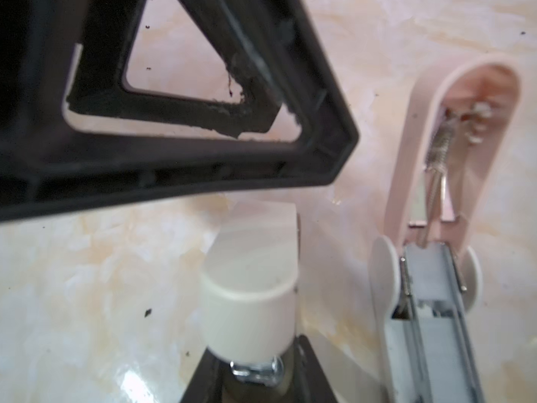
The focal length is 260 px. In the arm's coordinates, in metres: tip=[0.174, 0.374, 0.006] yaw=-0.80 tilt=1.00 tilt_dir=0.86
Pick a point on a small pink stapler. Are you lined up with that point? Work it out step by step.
Small pink stapler: at (426, 277)
Where the gripper would land if lowered vertically: (255, 354)
Gap right in the image ~ 0.061 m
Gap up in the image ~ 0.020 m
Image right, in the arm's axes = (cos(yaw), sin(yaw)) = (cos(-0.80), sin(-0.80)) = (0.697, -0.717)
Image up, in the arm's axes = (-sin(yaw), cos(yaw)) = (0.717, 0.697)
Move = gap right * image right + gap up * image up = 0.061 * (0.697, -0.717) + 0.020 * (0.717, 0.697) = (0.057, -0.030) m
New position = tip + move = (0.174, 0.374) + (0.057, -0.030) = (0.231, 0.344) m
Distance to move = sqrt(0.057**2 + (-0.030)**2) = 0.064 m
Lined up (within 0.02 m)? 0.064 >= 0.02, so no
